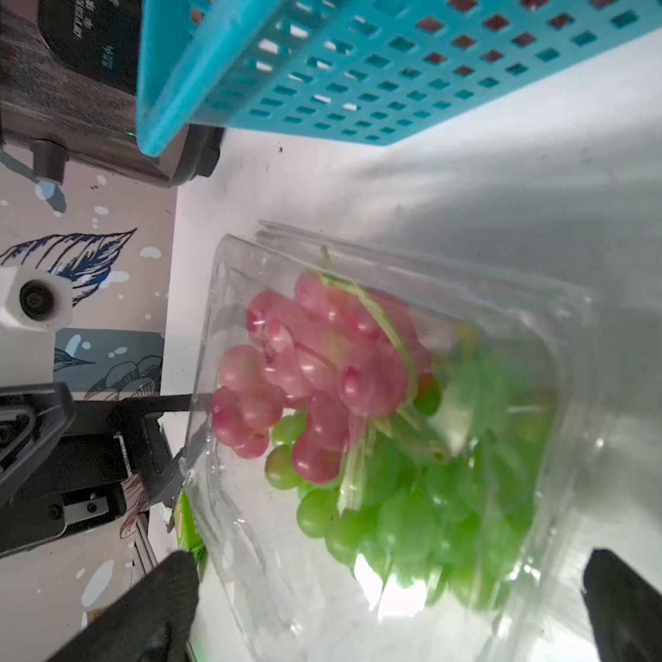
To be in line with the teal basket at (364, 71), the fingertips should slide 0.9 cm left.
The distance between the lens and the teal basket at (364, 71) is 12.2 cm.
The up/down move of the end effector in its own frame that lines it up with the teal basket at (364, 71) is 10.5 cm up.
